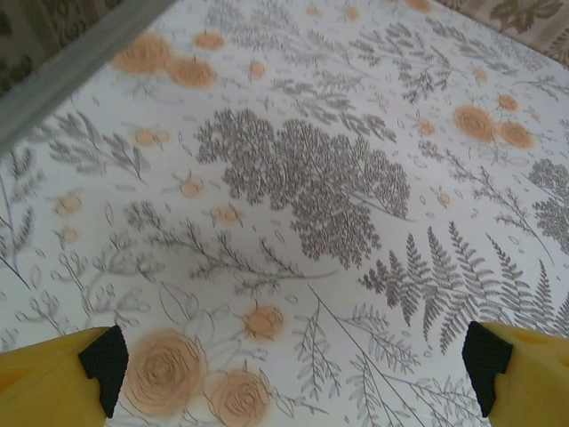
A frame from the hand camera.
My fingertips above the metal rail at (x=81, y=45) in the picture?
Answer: No.
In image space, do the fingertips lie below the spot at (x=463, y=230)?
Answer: Yes.
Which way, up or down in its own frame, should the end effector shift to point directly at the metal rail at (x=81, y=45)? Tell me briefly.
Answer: Go up.
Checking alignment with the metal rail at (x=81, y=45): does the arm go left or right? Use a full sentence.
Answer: To line up with the metal rail at (x=81, y=45), the gripper must shift left.
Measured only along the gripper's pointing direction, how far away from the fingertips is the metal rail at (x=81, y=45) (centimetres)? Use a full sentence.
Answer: The gripper's remaining advance to be level with the metal rail at (x=81, y=45) is 24.1 cm.
